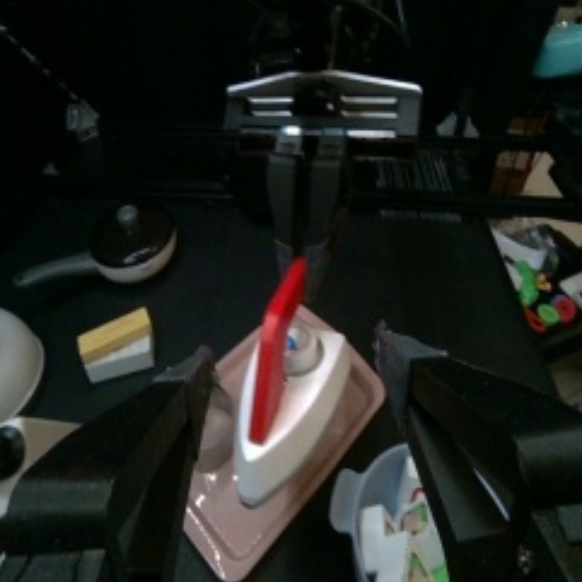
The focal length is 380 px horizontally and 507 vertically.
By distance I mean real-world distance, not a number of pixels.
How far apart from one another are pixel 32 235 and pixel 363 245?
0.449 metres

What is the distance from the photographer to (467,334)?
401mm

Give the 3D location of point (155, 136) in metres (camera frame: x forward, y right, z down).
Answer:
(0.608, -0.221, -0.189)

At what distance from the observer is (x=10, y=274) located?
460 mm

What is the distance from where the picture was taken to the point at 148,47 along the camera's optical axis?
0.573 meters

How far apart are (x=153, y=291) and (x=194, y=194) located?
0.450ft

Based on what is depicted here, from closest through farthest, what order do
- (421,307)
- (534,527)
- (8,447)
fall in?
(534,527) → (8,447) → (421,307)

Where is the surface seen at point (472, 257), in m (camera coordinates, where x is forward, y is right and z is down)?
(0.475, 0.227, -0.032)

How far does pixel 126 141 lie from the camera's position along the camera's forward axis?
24.53 inches

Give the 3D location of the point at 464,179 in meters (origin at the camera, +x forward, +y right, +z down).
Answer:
(0.572, 0.262, -0.125)

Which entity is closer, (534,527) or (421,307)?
(534,527)

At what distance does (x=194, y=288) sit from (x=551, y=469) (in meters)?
0.407

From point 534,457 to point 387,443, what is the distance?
0.273 meters

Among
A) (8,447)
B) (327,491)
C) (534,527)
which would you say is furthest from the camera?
(327,491)

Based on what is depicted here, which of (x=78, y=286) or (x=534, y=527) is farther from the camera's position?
(x=78, y=286)

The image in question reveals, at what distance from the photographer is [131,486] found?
78 mm

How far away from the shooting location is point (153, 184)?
1.748 feet

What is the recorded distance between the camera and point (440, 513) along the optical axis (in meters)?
0.108

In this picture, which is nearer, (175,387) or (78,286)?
(175,387)

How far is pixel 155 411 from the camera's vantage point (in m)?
0.095

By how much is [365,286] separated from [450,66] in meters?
0.341

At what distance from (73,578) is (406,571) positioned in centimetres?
21.9

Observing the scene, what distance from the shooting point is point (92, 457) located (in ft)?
0.252
